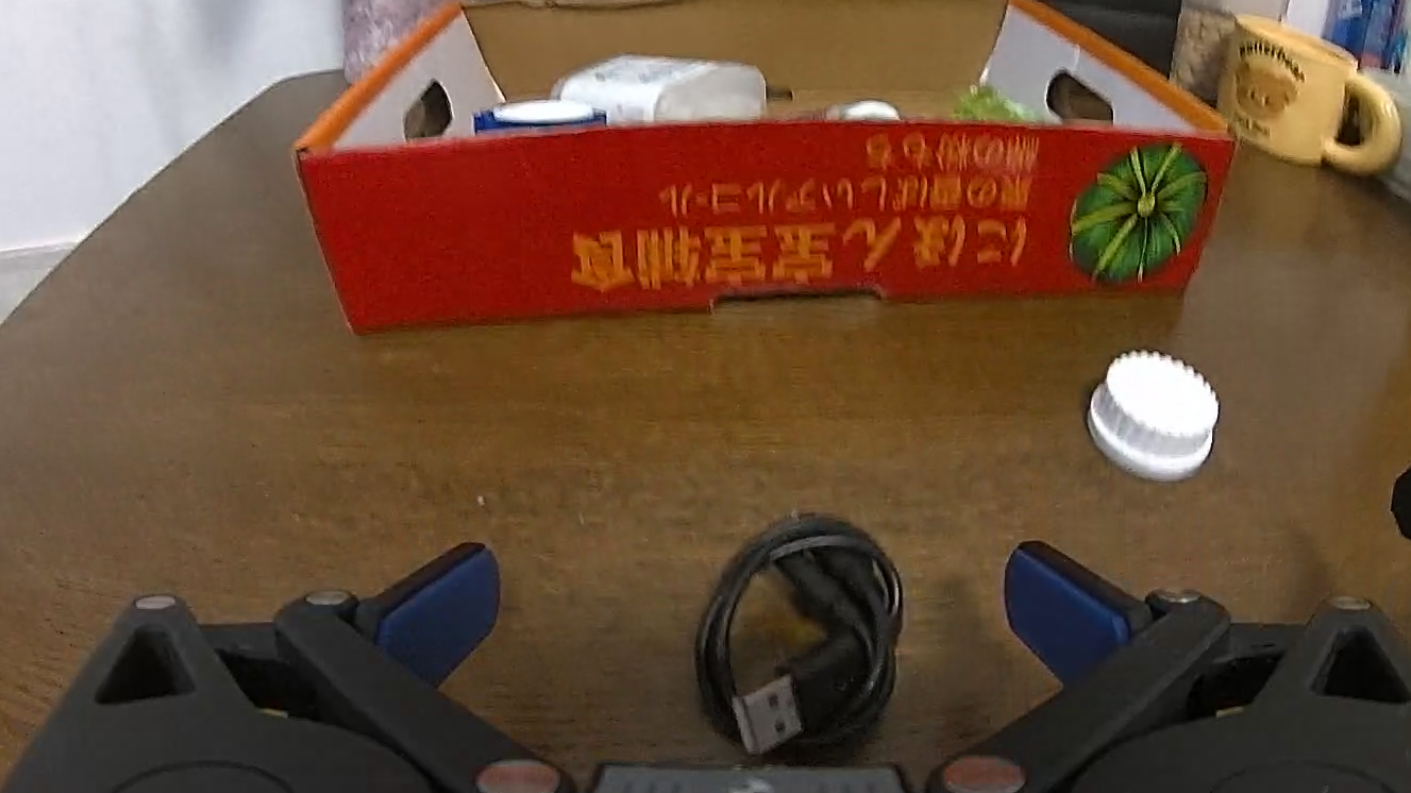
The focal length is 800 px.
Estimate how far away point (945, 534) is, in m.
0.195
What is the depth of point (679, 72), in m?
0.350
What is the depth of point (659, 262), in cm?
25.7
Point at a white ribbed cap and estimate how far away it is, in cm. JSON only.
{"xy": [1151, 412], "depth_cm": 20.8}
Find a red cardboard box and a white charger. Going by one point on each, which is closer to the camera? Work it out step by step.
Red cardboard box: pixel (758, 222), depth ~ 25.1 cm
White charger: pixel (652, 85), depth ~ 33.2 cm
Comparison: 25.1 < 33.2
Answer: red cardboard box
